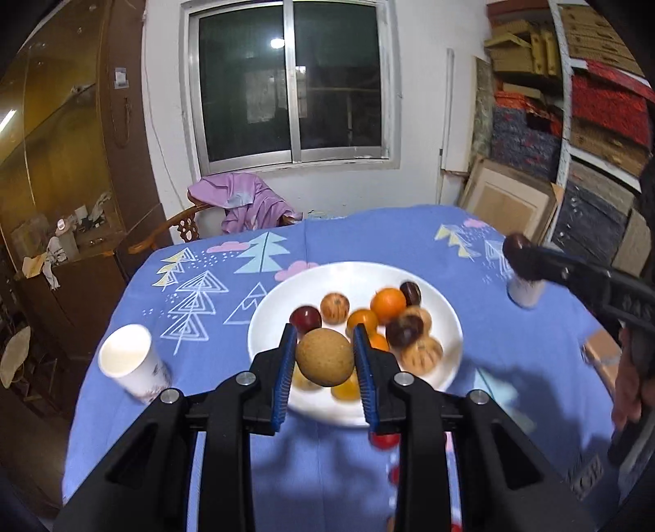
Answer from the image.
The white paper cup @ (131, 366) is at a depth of 18.6 cm.
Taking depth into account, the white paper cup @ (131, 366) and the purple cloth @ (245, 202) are 89.8 cm apart.
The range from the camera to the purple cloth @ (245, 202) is 99.1 cm.
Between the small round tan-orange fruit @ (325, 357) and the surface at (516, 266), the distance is 13.6 cm.
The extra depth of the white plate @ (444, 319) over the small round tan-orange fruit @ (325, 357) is 19.6 cm.
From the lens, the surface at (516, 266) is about 13.1 cm away.
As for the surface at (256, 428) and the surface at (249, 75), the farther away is the surface at (249, 75).
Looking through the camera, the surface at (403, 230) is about 54.8 cm away.
